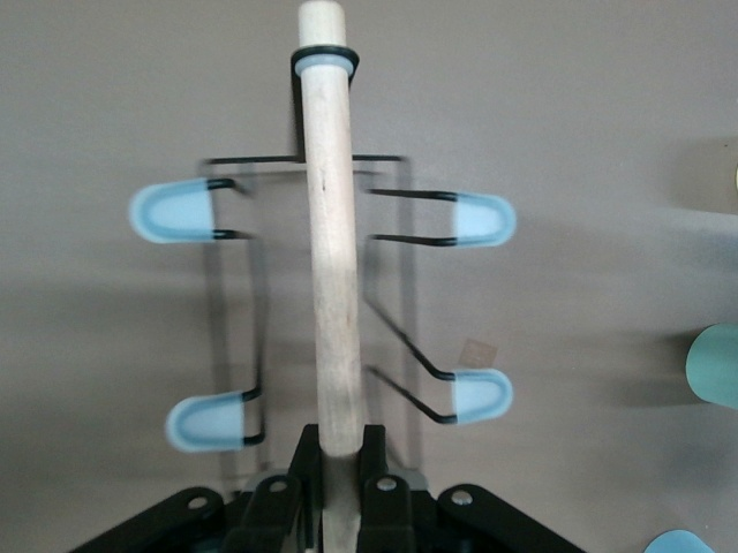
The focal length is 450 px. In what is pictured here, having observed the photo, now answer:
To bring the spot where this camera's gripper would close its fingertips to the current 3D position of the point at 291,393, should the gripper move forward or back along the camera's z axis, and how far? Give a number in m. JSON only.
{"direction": "forward", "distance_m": 0.180}

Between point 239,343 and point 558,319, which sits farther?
point 558,319

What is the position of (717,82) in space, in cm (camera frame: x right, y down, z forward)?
(29.9, -17.3, 38.4)

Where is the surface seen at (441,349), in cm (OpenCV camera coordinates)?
(5.5, 5.5, 36.3)

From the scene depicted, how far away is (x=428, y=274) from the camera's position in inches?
13.98

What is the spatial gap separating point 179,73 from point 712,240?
1.516ft

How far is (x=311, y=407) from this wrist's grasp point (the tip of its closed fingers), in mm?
191

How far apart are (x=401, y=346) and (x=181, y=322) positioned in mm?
167

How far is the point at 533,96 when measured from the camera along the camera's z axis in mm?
357

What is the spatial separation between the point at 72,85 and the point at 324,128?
266mm

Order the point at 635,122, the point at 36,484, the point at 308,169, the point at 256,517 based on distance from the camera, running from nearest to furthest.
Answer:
the point at 256,517 < the point at 308,169 < the point at 36,484 < the point at 635,122

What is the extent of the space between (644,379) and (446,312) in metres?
0.20

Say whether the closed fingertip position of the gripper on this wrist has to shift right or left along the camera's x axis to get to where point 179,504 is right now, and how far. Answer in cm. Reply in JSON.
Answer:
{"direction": "left", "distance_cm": 3.7}

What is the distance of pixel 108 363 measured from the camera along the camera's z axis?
319 millimetres

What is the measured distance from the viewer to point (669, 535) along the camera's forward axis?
419 millimetres

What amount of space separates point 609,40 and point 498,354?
27.4 centimetres

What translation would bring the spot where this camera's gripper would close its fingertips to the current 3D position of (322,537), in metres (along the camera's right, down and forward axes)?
(-0.006, 0.019, -0.024)

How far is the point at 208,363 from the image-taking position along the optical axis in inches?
13.05

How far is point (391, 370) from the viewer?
1.172 feet

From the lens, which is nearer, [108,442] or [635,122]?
[108,442]

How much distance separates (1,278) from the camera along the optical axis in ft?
0.99

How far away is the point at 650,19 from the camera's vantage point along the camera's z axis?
1.207 ft

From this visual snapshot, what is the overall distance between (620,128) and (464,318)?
0.683 feet

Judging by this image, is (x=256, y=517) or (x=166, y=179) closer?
(x=256, y=517)

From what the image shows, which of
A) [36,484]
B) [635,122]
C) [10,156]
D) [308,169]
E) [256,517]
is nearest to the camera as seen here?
[256,517]

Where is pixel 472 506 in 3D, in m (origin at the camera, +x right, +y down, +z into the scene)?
(0.024, 0.054, 0.106)

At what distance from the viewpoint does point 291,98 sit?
1.064 feet
